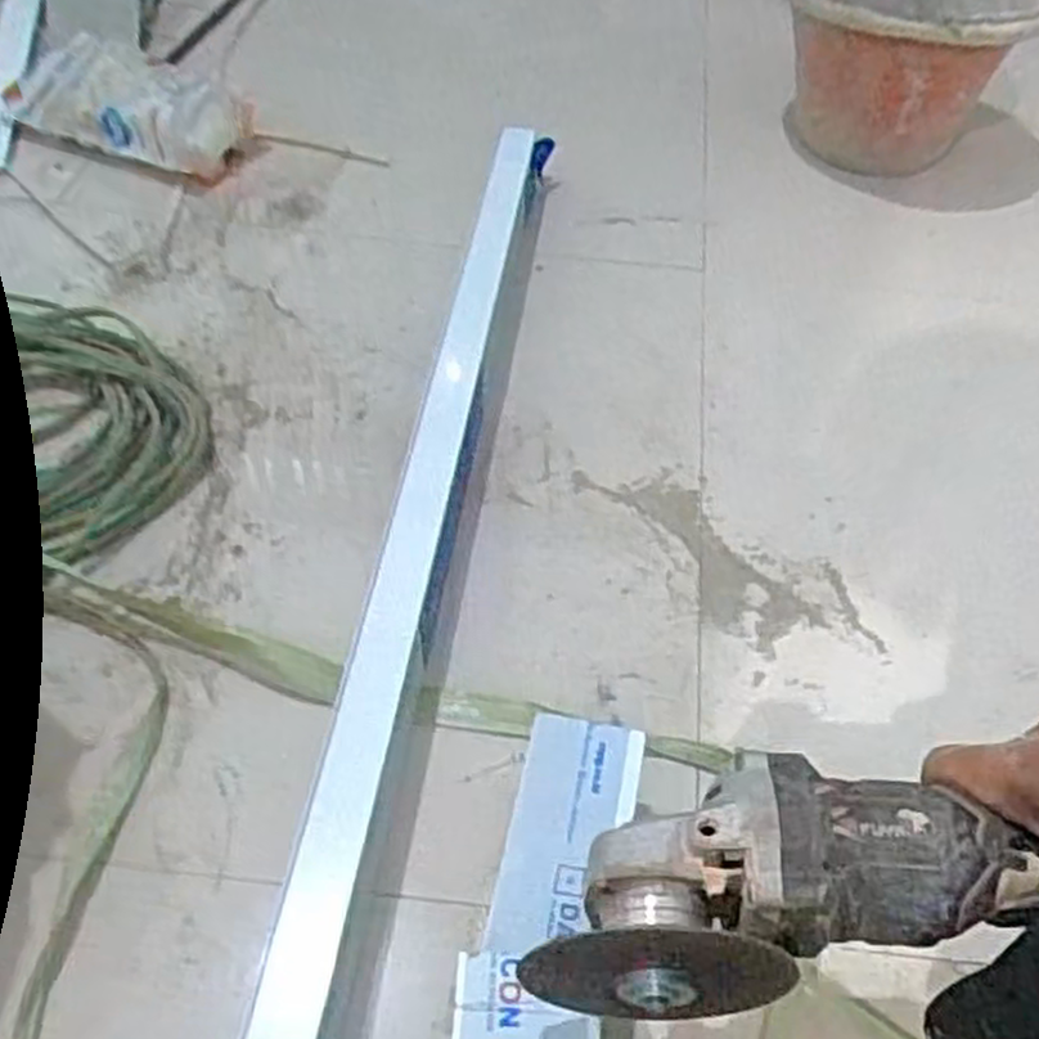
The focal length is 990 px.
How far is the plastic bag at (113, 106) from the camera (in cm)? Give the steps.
Endpoints: (26, 75), (243, 140)
Actual span ≈ 21.6 cm
Span in the image = sqrt((243 - 26)^2 + (140 - 75)^2) = 227 px
Distance = focal length * actual span / span in the image = 990 * 21.6 / 227 = 94.2 cm
